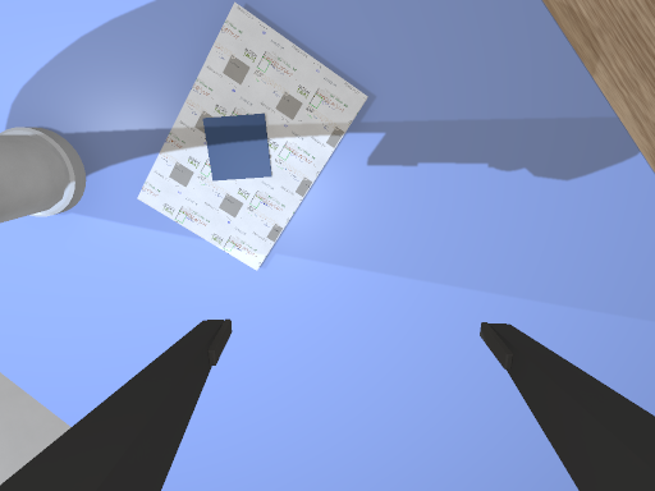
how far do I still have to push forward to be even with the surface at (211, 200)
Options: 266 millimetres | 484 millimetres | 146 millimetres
266 millimetres
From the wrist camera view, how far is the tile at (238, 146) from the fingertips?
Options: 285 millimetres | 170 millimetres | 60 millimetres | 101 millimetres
285 millimetres
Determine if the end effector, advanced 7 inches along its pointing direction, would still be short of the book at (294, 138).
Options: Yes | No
Yes
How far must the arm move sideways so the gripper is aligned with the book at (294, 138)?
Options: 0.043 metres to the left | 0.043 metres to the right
0.043 metres to the left
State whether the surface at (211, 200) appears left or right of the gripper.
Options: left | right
left
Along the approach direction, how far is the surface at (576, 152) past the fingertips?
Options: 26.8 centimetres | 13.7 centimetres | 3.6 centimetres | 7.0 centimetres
26.8 centimetres
